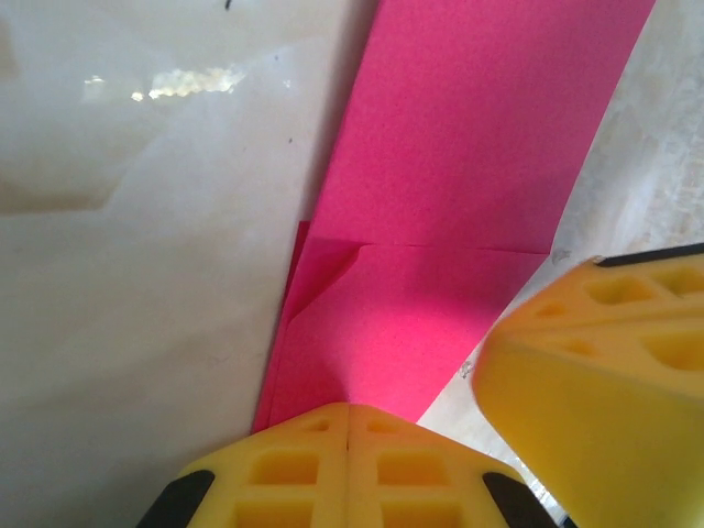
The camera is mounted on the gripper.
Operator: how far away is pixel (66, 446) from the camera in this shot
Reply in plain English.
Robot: Roughly 5.7 cm.
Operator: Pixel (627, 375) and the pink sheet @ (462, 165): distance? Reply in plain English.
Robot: That's roughly 5.2 cm.
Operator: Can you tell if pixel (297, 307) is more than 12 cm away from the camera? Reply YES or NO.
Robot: NO.
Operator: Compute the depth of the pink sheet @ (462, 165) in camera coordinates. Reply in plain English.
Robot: It's about 9.2 cm away.
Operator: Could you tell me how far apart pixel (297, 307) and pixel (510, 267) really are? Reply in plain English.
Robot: Best guess: 7.2 cm.
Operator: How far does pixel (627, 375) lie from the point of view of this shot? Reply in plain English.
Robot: Approximately 5.7 cm.
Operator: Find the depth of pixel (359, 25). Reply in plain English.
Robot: 6.6 cm or so.
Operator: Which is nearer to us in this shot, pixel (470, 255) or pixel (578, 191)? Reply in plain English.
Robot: Pixel (470, 255), I think.
